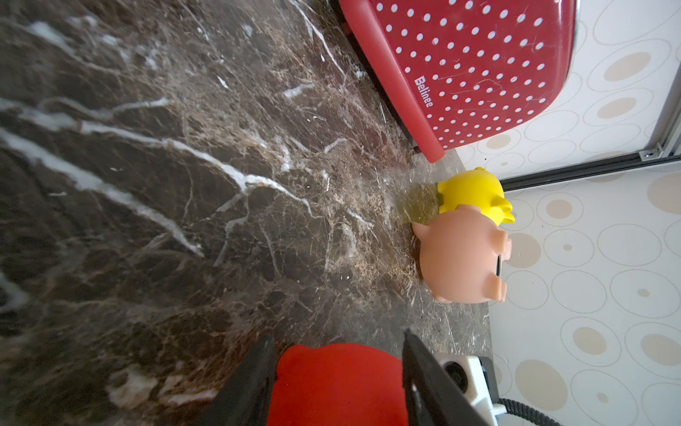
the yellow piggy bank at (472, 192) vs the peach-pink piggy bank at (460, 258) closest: The peach-pink piggy bank.
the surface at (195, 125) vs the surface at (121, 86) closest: The surface at (121, 86).
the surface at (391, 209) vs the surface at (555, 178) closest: The surface at (391, 209).
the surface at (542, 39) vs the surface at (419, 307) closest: The surface at (542, 39).
